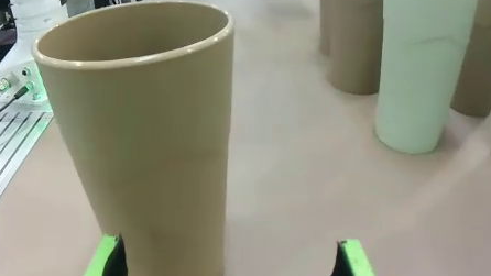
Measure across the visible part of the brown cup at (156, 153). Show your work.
True size ≈ 7.2 cm
Edge pixels: (68, 150), (227, 156)
Size in pixels = √((227 - 68)² + (156 - 150)²) = 159 px
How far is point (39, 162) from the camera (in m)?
0.371
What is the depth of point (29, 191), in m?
0.331
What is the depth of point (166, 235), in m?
0.184
